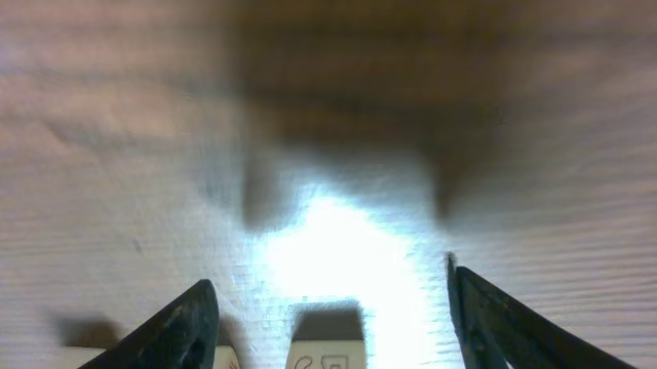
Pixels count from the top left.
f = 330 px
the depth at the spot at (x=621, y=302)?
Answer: ~11.6 cm
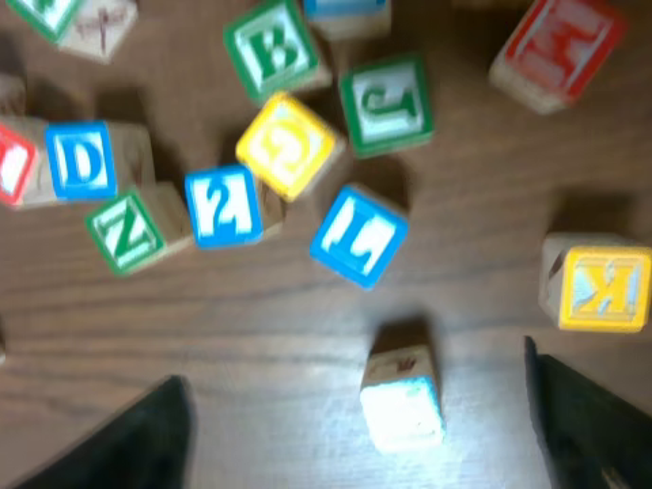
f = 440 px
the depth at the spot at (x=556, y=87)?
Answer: ~14.7 cm
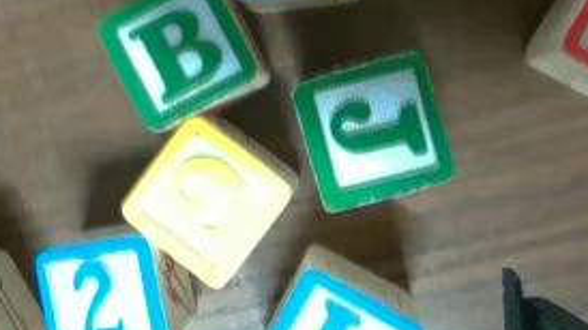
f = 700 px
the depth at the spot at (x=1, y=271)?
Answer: ~18.7 cm
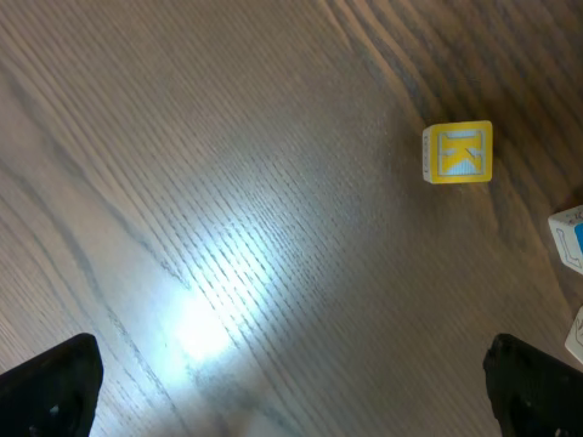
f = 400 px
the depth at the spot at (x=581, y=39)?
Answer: ~20.7 cm
